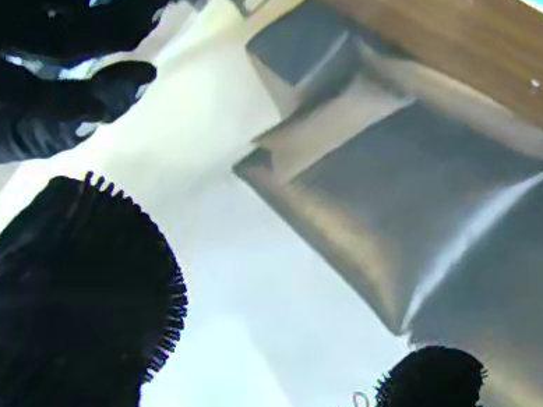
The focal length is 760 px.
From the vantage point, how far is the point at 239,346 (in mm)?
726

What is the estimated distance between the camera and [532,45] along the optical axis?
0.472 m

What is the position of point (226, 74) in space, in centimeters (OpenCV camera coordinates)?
(-4.2, -14.3, 91.7)

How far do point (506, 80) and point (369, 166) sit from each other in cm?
18.1

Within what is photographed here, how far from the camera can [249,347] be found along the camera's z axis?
719 millimetres

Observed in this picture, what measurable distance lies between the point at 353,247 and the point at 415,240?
63 mm

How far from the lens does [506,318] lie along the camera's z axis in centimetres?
58.5

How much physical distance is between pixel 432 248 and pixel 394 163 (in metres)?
0.105

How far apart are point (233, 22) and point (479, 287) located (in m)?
0.486

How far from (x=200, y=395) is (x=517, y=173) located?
1.140ft

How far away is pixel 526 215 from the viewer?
0.614 m

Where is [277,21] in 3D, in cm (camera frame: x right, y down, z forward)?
(1.3, -20.4, 91.0)

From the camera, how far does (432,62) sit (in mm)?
729

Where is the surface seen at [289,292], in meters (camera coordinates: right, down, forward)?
(0.020, 0.082, 0.723)

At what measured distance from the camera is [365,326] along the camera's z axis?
657mm

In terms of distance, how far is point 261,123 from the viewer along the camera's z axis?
2.784 ft

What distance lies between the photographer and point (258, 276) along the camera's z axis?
753 mm

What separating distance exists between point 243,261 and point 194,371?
0.112 metres
